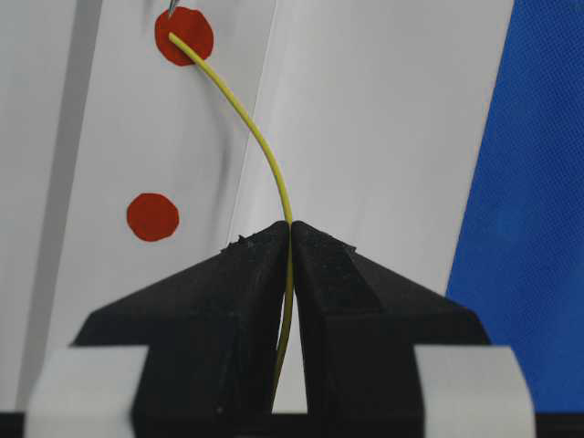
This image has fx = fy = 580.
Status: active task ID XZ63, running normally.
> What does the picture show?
A black and white gripper holds a thin yellow cable over white surfaces with two red circles, with a blue area on the right.
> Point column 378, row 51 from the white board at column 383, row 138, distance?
3.2 centimeters.
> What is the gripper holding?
It is holding a thin yellow cable between its black fingers.
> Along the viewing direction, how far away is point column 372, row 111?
21.8 centimeters.
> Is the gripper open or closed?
Closed on a thin cable
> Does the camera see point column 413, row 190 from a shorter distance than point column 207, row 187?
No.
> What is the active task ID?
XZ63
